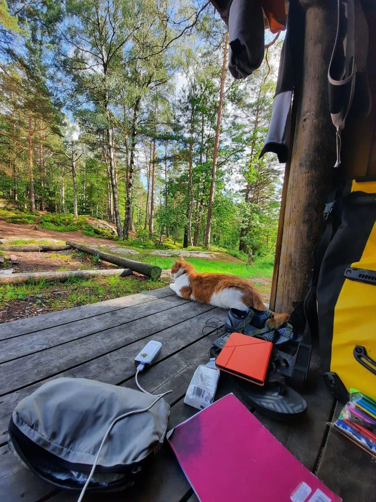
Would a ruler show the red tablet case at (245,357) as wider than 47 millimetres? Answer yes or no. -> Yes.
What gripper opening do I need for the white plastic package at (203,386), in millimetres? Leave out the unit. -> 56
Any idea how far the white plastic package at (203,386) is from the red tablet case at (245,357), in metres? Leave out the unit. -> 0.118
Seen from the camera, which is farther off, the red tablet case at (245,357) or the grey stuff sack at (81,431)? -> red tablet case
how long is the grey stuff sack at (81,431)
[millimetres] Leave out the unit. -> 244
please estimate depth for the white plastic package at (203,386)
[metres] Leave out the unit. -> 0.481
